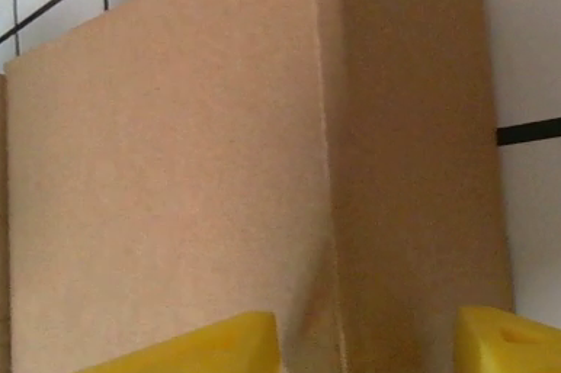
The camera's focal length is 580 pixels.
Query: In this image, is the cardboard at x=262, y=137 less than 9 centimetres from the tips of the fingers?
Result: yes
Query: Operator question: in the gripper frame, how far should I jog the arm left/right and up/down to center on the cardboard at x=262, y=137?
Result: 1.8 centimetres to the left, 2.6 centimetres up
